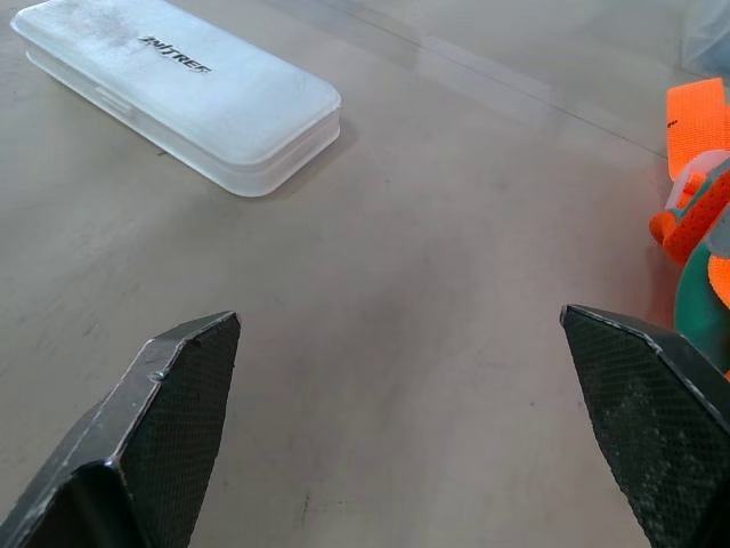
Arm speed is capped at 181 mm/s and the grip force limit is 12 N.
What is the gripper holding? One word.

Nothing

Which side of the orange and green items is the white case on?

The white case is to the left of the orange and green items.

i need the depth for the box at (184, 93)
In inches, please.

Roughly 7.4in from the viewpoint.

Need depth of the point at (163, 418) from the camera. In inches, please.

It's about 2.6in away.

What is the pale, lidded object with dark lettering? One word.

Case

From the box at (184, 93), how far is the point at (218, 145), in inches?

Estimated: 1.4in.

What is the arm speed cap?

181 mm/s

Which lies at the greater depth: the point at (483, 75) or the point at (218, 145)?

That's the point at (483, 75).

